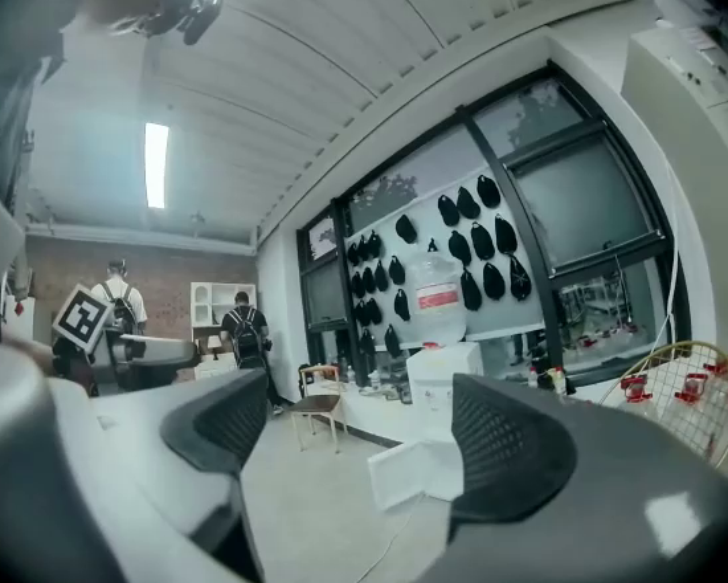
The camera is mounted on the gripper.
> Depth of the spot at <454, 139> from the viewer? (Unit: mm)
1429 mm
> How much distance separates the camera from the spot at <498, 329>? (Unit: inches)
50.5 in
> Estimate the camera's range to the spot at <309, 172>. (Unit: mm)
2182 mm
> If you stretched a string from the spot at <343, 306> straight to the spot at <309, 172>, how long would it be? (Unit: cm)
168.8 cm
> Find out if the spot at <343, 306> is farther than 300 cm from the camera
No
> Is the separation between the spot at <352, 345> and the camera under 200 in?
Yes
